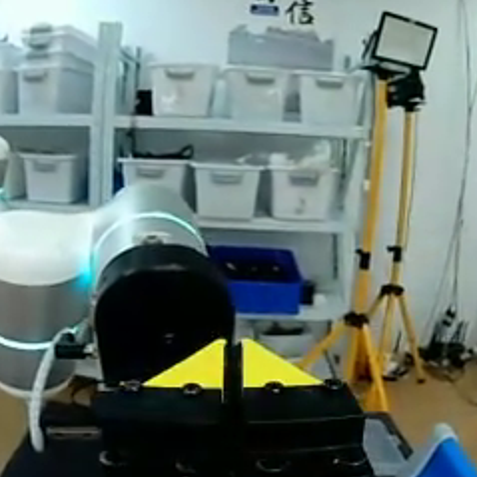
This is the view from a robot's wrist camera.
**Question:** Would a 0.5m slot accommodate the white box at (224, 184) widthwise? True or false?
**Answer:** True

